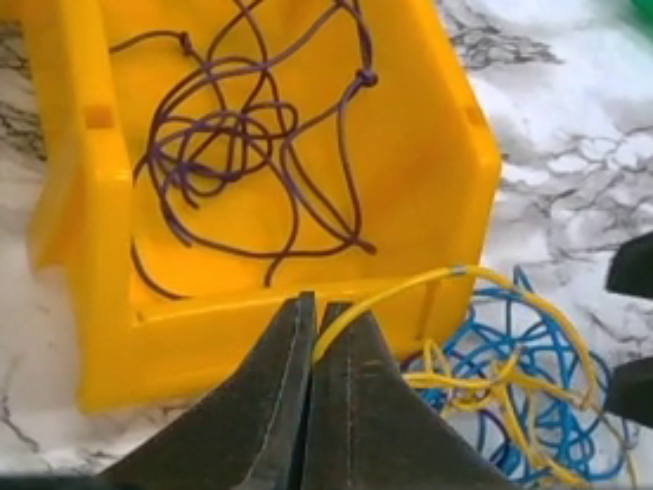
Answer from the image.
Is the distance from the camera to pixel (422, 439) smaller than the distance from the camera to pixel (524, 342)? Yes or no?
Yes.
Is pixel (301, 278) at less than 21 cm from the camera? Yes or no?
No.
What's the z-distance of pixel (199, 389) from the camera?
Approx. 25.5 cm.
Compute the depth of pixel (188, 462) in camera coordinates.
Approx. 8.5 cm.
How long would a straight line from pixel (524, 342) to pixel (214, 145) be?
Approx. 12.9 cm.
